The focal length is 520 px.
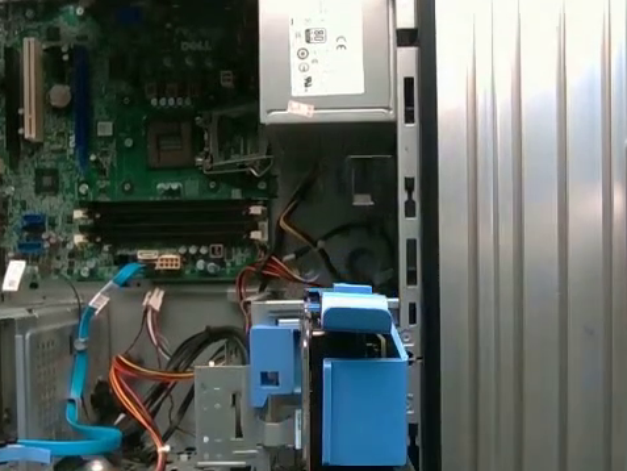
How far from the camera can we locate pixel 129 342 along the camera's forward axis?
45.2 cm

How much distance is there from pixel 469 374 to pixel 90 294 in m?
0.34

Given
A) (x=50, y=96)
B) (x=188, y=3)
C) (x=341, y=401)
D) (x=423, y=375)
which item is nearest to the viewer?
(x=341, y=401)

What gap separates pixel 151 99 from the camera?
449 mm

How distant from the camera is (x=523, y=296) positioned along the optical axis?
46.0 centimetres

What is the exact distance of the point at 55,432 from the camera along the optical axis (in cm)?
35.6

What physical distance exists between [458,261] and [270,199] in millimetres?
175

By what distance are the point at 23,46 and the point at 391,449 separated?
48.8 cm

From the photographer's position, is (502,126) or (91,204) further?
(502,126)

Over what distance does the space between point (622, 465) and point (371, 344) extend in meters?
0.46

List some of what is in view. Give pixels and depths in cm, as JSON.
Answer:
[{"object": "small blue bracket", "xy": [274, 367], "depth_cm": 29.0}]

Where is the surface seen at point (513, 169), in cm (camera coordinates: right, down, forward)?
(17.8, -5.8, 46.7)

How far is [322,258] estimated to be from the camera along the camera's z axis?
17.39 inches

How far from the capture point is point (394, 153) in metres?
0.31

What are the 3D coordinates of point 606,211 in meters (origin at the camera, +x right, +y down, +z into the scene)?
(0.261, -0.021, 0.463)

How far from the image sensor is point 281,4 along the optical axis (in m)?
0.32

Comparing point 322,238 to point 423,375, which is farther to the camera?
point 322,238

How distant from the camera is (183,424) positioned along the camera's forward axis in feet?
1.45
